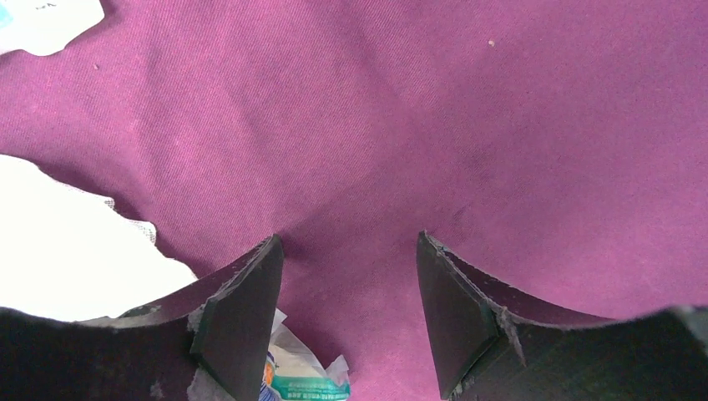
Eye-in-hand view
From where this photo was taken, how far away is the cloth at (342,124) (centimetres)?

13.4

In which lateral direction, left or right, does the white packet at (40,24) sit relative to the gripper?

left

If I wanted my jaws lined up with the cloth at (342,124), how far would I slide sideways (centimetres)? Positive means right.

-0.2

